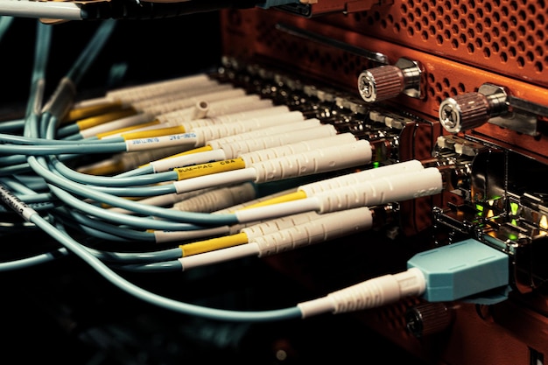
> How much jaw opening does the light blue connector housing near 461,270 require? [cm]
1.4cm.
> Estimate the knurled metal knob near 473,108's real width, not how big it looks in the image. [cm]
0.9cm.
> What's the z-distance of the ridged plastic sleeve near 382,191 from the camera? [cm]
31.9cm.
